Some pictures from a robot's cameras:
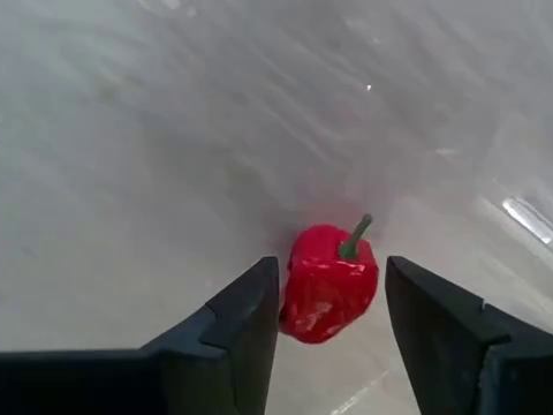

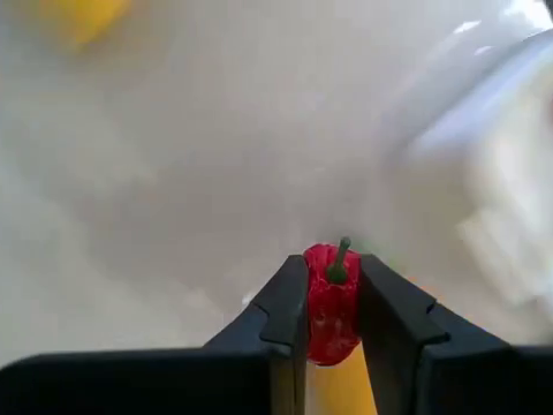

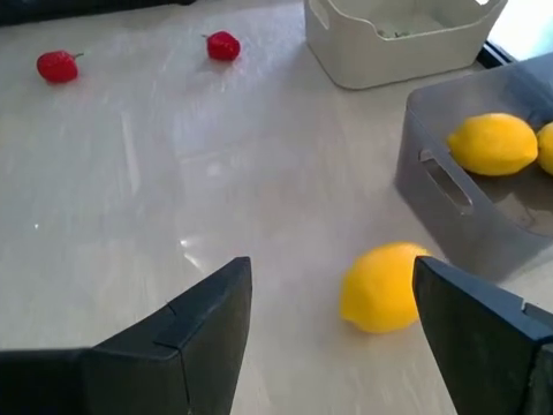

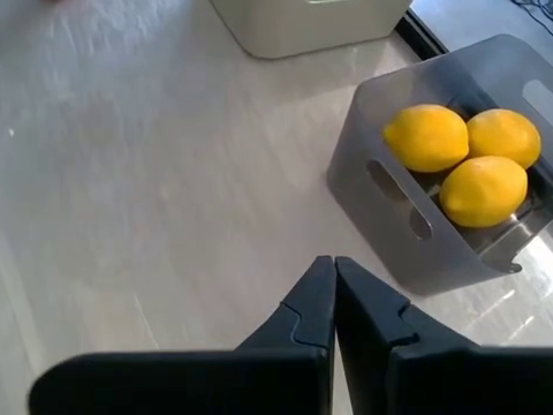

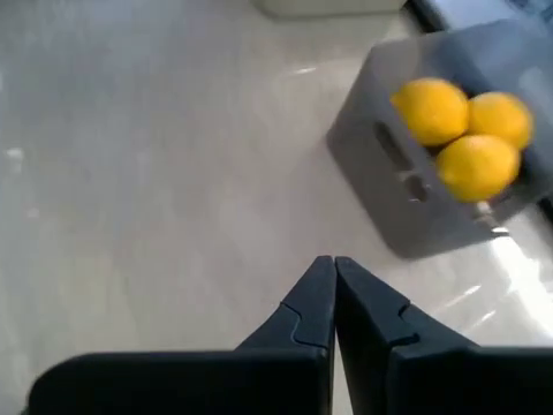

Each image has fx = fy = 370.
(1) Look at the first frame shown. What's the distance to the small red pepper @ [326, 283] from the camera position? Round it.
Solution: 4 in
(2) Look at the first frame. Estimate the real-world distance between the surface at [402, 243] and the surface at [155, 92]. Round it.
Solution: 3 in
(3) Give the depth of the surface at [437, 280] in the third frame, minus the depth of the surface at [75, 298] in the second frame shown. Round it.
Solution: -4 in
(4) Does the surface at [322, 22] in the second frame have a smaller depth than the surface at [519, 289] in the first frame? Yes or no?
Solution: No
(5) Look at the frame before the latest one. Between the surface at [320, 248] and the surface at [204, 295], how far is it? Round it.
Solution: 3 in
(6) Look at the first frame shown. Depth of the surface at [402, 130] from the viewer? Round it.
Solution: 4 in
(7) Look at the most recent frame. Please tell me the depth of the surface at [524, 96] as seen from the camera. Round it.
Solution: 12 in
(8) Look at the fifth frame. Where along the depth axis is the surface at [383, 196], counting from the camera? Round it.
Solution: 10 in
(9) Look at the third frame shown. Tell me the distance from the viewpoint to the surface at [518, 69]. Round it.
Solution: 11 in
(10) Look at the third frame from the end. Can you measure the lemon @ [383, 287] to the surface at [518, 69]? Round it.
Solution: 9 in
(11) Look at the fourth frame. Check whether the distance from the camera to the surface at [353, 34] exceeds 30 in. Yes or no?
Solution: No
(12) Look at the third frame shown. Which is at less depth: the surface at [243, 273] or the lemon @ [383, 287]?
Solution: The surface at [243, 273]
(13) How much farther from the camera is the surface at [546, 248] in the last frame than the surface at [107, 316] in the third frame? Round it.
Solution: 2 in
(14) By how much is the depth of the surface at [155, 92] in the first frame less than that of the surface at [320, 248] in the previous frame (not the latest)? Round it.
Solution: 6 in
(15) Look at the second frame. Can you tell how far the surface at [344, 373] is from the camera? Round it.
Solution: 7 in
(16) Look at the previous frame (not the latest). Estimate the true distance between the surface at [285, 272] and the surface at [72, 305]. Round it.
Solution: 5 in
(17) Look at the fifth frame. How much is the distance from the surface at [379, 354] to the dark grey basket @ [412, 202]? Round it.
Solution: 7 in
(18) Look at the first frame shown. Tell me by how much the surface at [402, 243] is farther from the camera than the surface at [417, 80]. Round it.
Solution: 1 in
